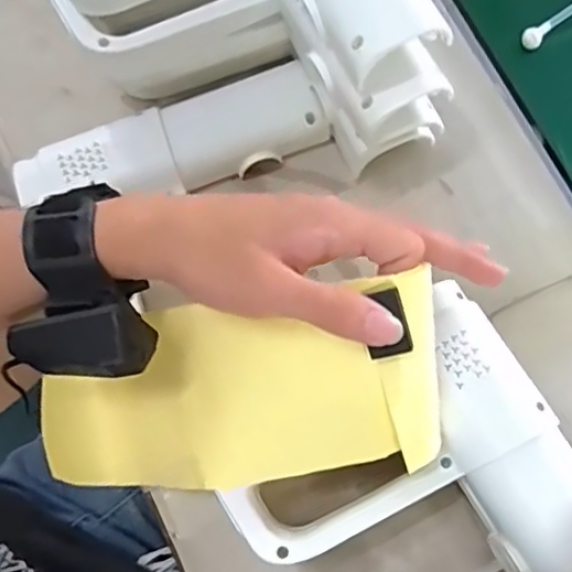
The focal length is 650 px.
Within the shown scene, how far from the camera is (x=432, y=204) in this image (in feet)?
1.466

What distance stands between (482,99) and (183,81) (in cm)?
21.0

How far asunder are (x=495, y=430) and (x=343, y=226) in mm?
141

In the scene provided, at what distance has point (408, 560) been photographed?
37.7cm

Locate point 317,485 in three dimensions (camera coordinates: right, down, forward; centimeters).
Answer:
(2.1, 12.8, 39.6)

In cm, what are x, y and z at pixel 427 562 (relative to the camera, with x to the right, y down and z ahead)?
(8.8, 17.2, 37.5)

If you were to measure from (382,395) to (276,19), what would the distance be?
26.1cm

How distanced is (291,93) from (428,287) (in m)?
0.204

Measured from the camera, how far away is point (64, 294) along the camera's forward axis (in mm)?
322

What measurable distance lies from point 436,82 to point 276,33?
4.95 inches

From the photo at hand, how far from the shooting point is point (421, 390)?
319 millimetres

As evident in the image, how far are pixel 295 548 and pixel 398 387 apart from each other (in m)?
0.100

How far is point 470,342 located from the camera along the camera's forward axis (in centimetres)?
34.8

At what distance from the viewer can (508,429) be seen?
1.092ft

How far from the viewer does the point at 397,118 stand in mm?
401

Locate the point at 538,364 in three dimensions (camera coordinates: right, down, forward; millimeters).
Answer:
(167, 54, 412)

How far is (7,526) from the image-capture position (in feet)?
1.603

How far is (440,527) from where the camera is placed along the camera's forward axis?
0.380 meters

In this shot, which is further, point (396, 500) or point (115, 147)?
point (115, 147)
